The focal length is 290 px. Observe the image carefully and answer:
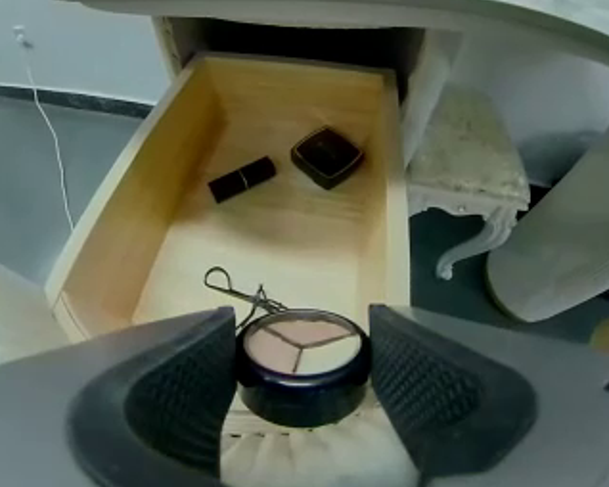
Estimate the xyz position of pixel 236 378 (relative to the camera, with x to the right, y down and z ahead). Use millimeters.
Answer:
(-23, 48, 100)

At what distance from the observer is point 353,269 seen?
0.900 feet

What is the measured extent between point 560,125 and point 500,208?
536 mm

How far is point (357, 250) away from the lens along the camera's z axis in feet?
0.926

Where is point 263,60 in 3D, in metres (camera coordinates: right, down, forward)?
(-0.045, -0.194, 0.265)

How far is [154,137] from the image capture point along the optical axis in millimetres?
221

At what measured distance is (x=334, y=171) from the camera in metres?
0.306

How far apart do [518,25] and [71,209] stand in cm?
123.9

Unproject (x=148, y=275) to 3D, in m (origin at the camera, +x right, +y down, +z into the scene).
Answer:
(-0.148, 0.035, 0.261)

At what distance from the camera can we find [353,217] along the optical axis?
0.297 metres

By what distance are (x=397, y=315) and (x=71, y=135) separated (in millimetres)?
1481

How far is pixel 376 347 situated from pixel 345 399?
0.021 m

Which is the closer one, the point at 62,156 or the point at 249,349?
the point at 249,349

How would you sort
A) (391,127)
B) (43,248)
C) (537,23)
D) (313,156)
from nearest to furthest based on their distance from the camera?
(537,23), (391,127), (313,156), (43,248)

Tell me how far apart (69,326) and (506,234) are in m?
0.743

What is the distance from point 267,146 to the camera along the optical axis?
33.2 centimetres

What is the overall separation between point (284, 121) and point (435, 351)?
0.323 m

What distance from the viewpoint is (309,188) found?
12.27 inches

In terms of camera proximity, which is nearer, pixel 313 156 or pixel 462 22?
pixel 462 22

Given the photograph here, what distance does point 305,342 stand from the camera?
4.04 inches

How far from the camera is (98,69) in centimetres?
85.8

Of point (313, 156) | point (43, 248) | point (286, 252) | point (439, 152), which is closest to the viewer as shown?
point (286, 252)
